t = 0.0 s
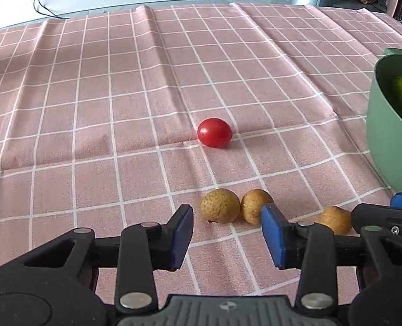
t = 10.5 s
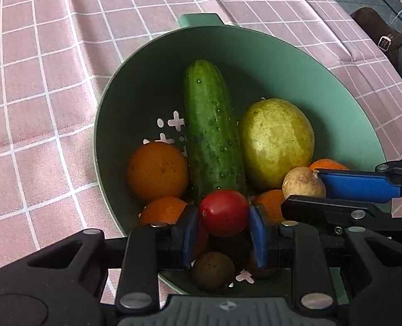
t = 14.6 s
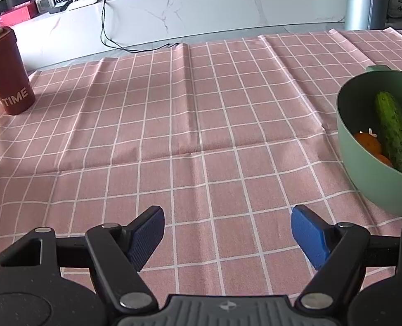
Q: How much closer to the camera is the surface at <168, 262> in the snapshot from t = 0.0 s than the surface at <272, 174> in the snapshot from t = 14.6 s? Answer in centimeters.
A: 22.7 centimeters
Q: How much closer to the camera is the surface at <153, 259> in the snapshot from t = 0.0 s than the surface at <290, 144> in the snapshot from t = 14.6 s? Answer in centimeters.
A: 25.5 centimeters
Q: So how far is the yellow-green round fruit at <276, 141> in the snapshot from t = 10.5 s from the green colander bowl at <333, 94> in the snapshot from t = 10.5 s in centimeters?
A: 6.9 centimeters
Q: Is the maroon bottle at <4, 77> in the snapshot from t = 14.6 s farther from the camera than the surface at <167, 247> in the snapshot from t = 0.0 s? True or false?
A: true
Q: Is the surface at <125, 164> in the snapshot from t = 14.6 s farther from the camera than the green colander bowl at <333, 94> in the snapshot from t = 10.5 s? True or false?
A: true
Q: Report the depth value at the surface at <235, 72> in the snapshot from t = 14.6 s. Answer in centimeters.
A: 49.8 centimeters
